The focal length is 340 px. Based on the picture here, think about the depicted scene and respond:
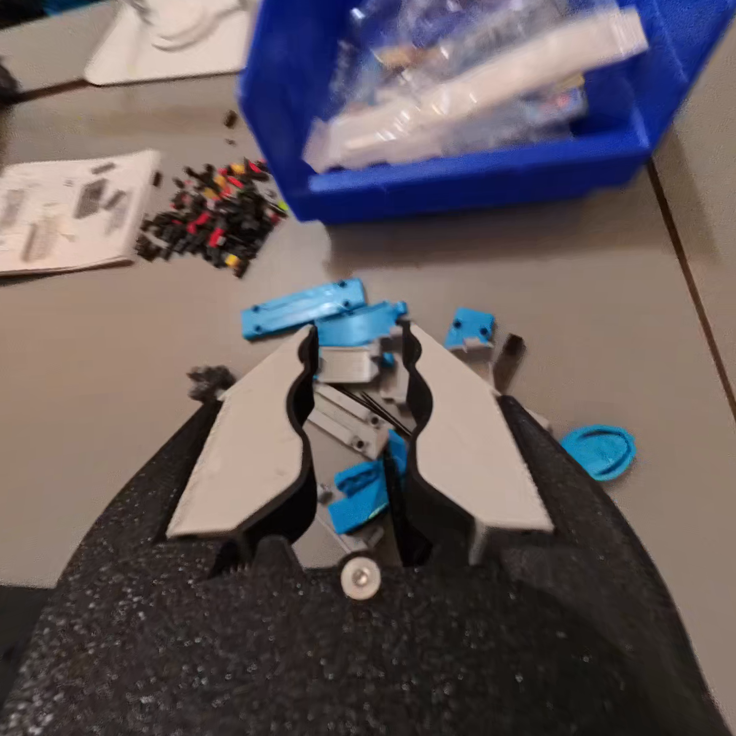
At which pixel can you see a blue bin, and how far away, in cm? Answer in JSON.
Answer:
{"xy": [464, 189], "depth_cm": 20.2}

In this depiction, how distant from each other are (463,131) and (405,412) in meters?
0.179

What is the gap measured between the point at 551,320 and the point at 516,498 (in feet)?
0.559

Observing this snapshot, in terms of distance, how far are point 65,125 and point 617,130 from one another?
0.528m

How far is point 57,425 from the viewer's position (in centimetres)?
25.0

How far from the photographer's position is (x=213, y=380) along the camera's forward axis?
216mm

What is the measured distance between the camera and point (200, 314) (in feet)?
0.844

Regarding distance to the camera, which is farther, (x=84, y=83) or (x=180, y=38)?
(x=84, y=83)

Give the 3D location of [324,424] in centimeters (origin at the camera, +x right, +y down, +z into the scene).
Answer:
(-2.5, 3.4, 20.3)

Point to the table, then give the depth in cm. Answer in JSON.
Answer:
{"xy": [92, 373], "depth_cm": 25.8}

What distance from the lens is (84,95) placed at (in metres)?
0.383

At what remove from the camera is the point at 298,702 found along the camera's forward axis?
0.041 m

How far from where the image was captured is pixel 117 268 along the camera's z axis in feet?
0.947

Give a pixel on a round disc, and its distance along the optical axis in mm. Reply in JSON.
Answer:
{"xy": [598, 452], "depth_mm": 171}

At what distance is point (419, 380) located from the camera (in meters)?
0.101

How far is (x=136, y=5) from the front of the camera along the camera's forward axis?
1.283 ft

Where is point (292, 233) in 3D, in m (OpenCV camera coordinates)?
(-0.059, -0.105, 0.265)

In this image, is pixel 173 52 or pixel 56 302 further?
pixel 173 52

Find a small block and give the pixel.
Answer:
[469,329]

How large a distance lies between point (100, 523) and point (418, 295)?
0.201 metres

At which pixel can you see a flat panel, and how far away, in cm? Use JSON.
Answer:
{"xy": [302, 307], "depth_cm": 23.4}
